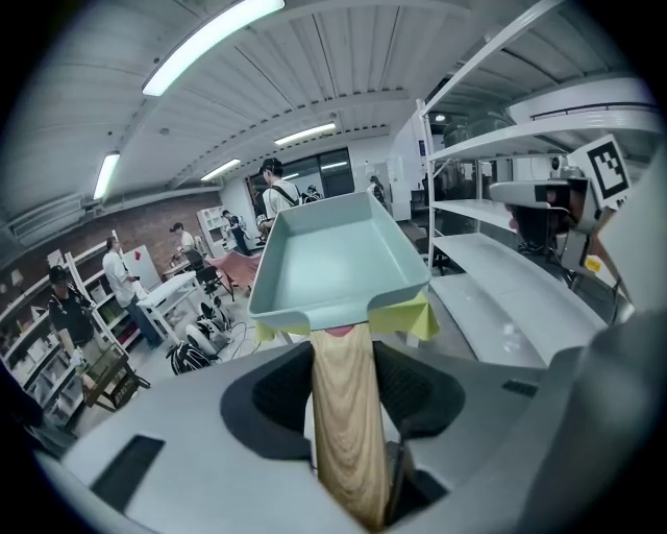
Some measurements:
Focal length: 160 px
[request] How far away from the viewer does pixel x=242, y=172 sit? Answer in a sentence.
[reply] Pixel x=242, y=172 has a depth from the camera of 4.20 m.
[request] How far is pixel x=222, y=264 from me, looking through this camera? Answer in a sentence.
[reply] Pixel x=222, y=264 sits 1.93 m from the camera.
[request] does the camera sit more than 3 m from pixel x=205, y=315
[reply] no
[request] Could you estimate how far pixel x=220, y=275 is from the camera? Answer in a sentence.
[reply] Pixel x=220, y=275 has a depth from the camera of 2.63 m.
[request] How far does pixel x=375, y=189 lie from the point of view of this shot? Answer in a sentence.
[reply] The distance from the camera to pixel x=375, y=189 comes out to 3.41 m.
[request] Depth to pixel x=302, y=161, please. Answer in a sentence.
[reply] Pixel x=302, y=161 is at a depth of 4.28 m.
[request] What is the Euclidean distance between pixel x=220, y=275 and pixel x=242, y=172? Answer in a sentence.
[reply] Measured in 3D, the distance from pixel x=220, y=275 to pixel x=242, y=172 is 3.66 m.
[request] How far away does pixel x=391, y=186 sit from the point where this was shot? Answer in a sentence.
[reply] The camera sees pixel x=391, y=186 at a depth of 3.77 m.
